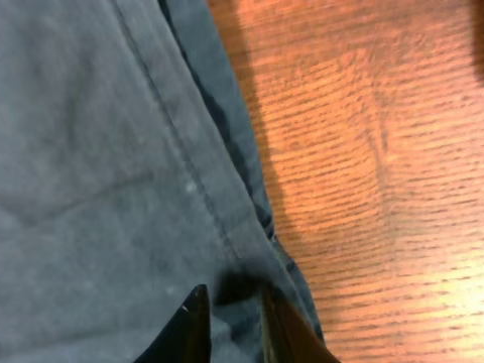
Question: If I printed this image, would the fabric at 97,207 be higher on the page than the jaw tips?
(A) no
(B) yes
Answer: B

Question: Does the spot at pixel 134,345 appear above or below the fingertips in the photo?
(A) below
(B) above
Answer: A

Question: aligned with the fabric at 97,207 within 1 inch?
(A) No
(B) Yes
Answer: A

